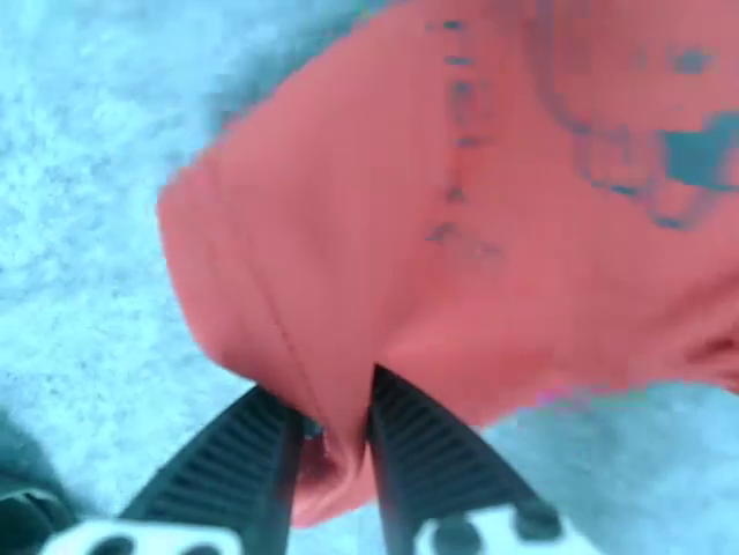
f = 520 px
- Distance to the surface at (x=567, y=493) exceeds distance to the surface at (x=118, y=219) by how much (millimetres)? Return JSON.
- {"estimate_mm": 75}
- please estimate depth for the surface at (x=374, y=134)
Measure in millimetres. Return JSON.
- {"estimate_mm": 126}
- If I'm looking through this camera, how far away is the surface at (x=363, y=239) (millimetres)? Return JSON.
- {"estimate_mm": 137}
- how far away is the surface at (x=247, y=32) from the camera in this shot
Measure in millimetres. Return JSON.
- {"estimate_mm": 125}
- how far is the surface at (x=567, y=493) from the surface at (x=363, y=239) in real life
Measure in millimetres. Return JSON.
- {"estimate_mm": 159}
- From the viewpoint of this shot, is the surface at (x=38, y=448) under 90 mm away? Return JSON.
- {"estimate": false}
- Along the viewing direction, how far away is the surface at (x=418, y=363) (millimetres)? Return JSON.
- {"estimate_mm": 159}
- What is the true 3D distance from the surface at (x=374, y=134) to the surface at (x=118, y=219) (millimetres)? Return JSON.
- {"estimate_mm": 77}
